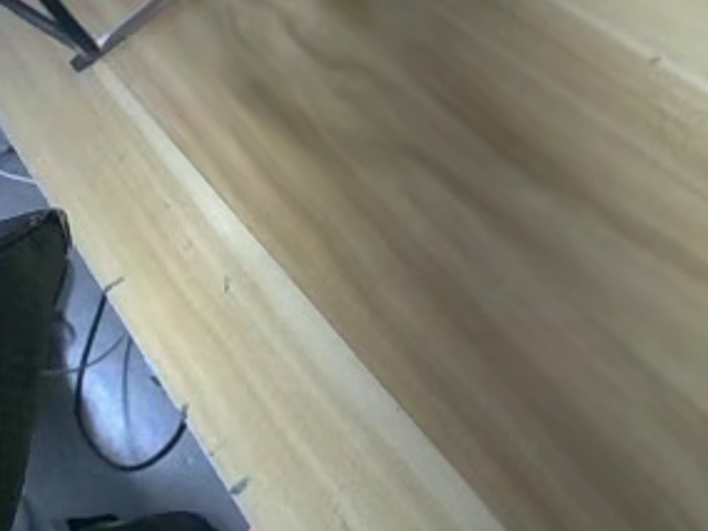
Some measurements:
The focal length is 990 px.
Which has more distance from the camera: the surface at (x=238, y=21) or the surface at (x=552, y=502)? -> the surface at (x=238, y=21)
Of the surface at (x=572, y=185) and the surface at (x=143, y=158), which is a longer way from the camera? -> the surface at (x=143, y=158)
Now determine: the surface at (x=651, y=499) or the surface at (x=213, y=203), which is farther from the camera? -> the surface at (x=213, y=203)
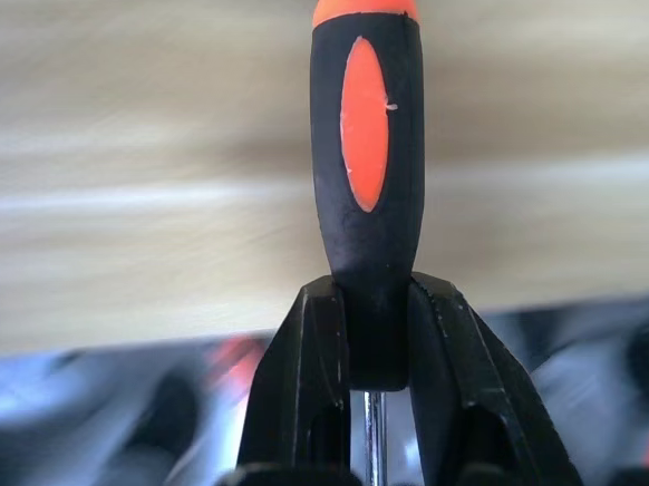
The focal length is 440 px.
Which has more distance from the camera: the screwdriver @ (x=362, y=172) or the surface at (x=89, y=290)? -> the surface at (x=89, y=290)
Of the surface at (x=35, y=166) and the surface at (x=356, y=5), which is a longer way from the camera? -> the surface at (x=35, y=166)
Now determine: the surface at (x=228, y=183) or the surface at (x=417, y=60), which is farther from the camera? -> the surface at (x=228, y=183)
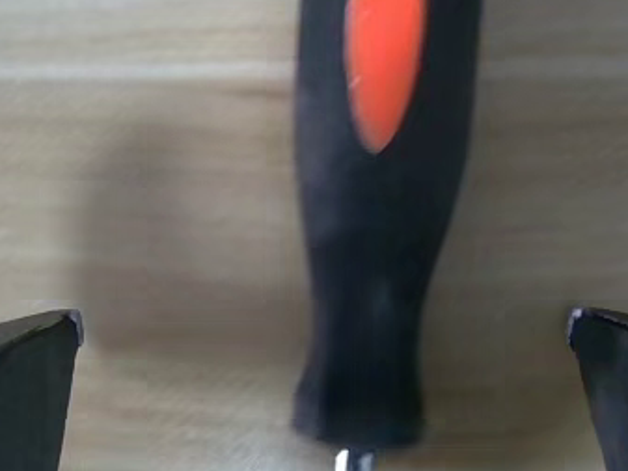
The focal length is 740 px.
Of the surface at (x=112, y=406) and the surface at (x=416, y=66), which is a longer way from the camera? -> the surface at (x=112, y=406)
Now determine: the screwdriver @ (x=388, y=140) or the surface at (x=267, y=92), which is farther from the camera? -> the surface at (x=267, y=92)
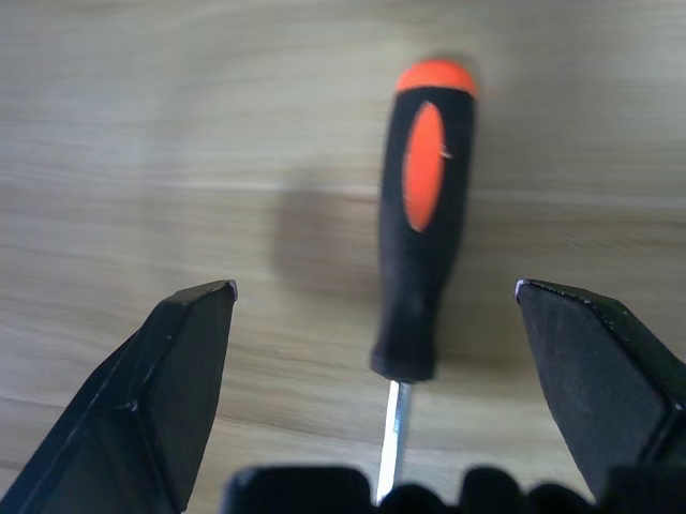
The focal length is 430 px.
Of the surface at (x=160, y=436) and the surface at (x=332, y=150), which is a longer way from the camera? -> the surface at (x=332, y=150)
Now determine: the surface at (x=498, y=404) or the surface at (x=307, y=163), which is farther from the camera? -> the surface at (x=307, y=163)
